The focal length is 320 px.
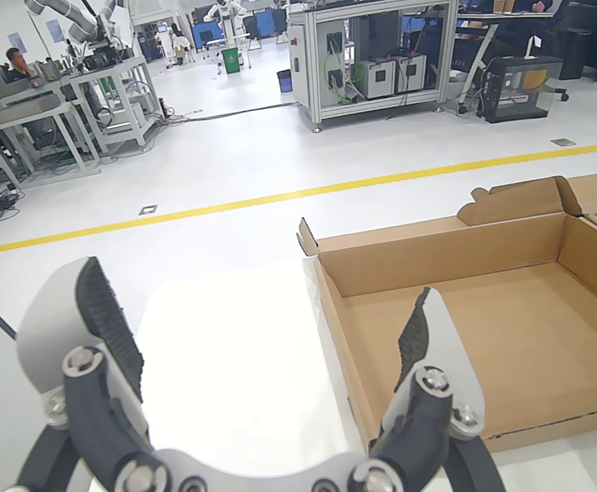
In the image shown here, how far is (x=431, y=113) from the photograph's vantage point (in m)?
3.086

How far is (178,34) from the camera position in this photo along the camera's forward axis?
594.6cm

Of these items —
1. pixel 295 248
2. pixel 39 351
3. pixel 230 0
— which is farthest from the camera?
pixel 230 0

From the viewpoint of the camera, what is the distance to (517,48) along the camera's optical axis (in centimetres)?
289.6

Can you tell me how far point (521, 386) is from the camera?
0.975 ft

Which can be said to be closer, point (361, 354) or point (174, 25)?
point (361, 354)

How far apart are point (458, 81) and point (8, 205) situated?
4.535 m

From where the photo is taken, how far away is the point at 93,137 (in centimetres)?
337.7

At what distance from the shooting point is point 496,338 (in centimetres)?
34.3

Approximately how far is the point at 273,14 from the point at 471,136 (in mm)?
4851

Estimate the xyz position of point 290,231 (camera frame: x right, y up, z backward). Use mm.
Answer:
(-44, 79, -1827)

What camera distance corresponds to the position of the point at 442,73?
3.099m

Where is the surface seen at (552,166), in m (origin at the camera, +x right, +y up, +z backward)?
(1.582, 0.492, -2.115)

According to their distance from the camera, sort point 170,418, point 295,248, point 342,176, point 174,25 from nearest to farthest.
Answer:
point 170,418 → point 295,248 → point 342,176 → point 174,25

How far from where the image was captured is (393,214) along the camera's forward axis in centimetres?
185.7

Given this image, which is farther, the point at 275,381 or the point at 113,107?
the point at 113,107

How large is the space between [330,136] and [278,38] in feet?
14.346

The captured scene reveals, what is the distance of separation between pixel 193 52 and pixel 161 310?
7179mm

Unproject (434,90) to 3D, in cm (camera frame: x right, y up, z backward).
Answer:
(125.9, 144.5, -316.2)

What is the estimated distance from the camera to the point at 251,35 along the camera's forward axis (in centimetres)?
595.8

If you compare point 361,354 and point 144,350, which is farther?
point 144,350

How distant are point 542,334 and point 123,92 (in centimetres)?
380.3

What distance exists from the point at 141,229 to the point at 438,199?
1861mm
